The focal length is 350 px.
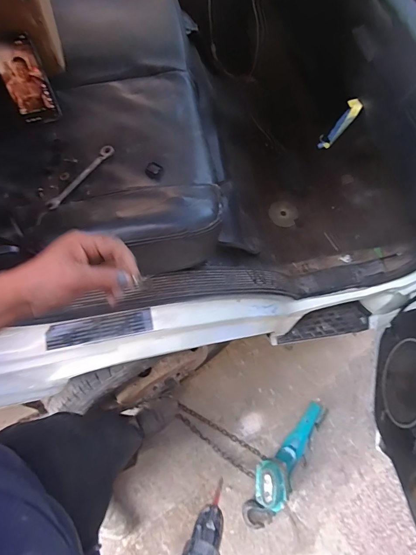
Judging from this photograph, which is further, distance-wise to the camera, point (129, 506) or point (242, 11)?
point (129, 506)

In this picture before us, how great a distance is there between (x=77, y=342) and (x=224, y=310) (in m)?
0.303

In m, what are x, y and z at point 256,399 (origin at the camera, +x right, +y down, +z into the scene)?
(0.178, 0.448, 1.395)

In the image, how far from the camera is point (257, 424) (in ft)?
4.441

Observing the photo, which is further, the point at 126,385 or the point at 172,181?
the point at 126,385

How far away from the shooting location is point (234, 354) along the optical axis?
4.792 feet

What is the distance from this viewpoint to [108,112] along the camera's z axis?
0.669 meters

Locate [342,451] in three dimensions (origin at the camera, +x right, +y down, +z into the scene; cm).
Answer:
(47.1, 59.8, 133.2)

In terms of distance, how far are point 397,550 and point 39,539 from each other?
1325 mm

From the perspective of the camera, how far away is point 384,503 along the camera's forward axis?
1.285 metres

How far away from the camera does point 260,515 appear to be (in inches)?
47.93

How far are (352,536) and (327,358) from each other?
0.550 meters

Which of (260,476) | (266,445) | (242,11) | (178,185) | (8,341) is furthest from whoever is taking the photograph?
(266,445)

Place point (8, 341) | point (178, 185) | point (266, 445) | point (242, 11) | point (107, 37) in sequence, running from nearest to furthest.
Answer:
point (178, 185) < point (8, 341) < point (107, 37) < point (242, 11) < point (266, 445)

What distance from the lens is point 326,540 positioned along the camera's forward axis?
123.6 cm

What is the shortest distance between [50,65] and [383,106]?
0.637 m

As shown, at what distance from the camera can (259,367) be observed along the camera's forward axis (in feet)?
4.734

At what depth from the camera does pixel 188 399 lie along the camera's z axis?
4.626 feet

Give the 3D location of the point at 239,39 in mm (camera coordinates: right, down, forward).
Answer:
(93, -709, 947)

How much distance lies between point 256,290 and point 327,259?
309 millimetres

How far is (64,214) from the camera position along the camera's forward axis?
58.1 centimetres

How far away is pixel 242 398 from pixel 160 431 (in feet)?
1.078

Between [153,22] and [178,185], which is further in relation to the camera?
[153,22]
